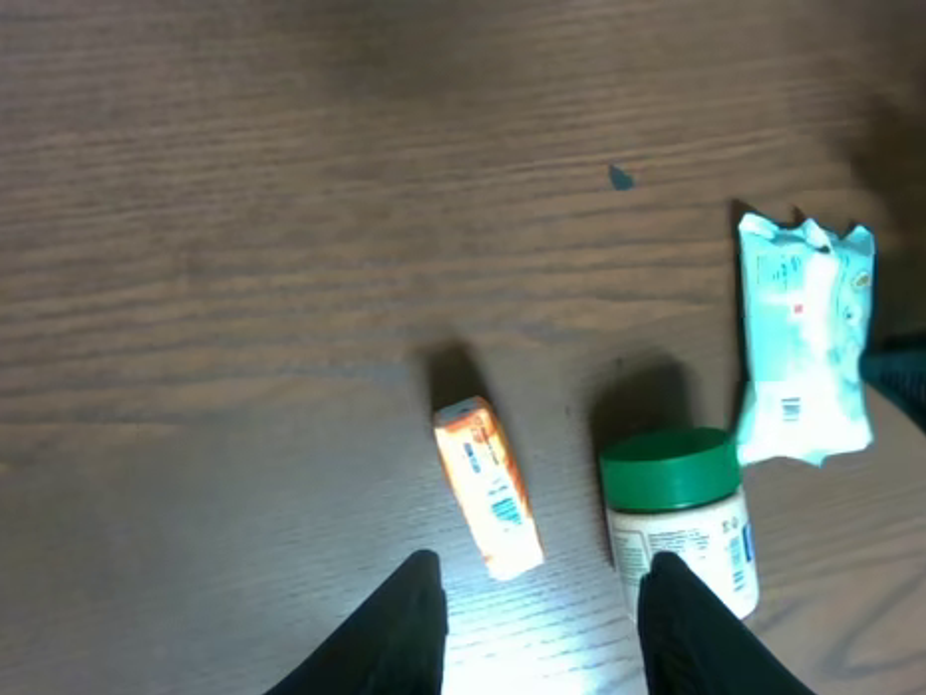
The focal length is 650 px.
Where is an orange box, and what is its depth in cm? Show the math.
Position in the image: (487, 487)
Opposite edges: (454, 405), (522, 571)
Size in the image = √((522 - 454)² + (571 - 405)²) = 179 px
Real size ≈ 7.8 cm
Depth = focal length · real size / size in the image = 650 · 7.8 / 179 = 28.3 cm
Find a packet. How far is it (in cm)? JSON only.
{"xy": [801, 338], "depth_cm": 34.5}
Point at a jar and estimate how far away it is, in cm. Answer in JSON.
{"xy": [682, 521], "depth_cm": 28.4}
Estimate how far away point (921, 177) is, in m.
0.38
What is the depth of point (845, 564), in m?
0.38
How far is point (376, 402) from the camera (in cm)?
31.8
